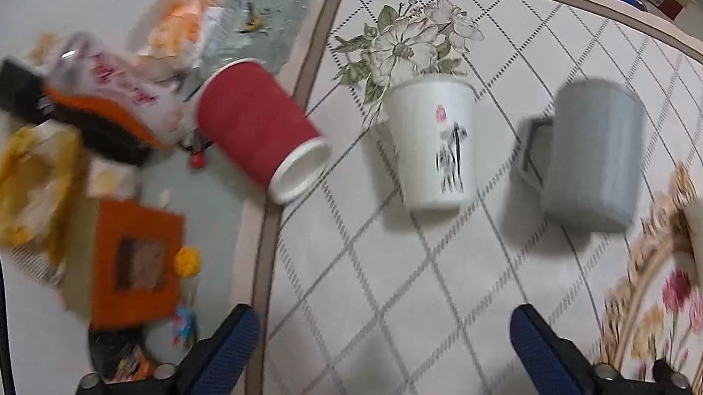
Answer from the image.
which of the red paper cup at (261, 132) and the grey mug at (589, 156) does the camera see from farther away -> red paper cup
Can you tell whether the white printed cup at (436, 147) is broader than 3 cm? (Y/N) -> Y
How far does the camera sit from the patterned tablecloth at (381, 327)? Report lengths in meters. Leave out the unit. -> 0.246
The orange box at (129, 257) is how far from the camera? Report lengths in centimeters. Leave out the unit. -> 21.4
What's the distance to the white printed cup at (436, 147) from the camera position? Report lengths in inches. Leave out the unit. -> 7.9
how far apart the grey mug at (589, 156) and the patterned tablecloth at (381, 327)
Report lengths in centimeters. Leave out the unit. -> 20.7
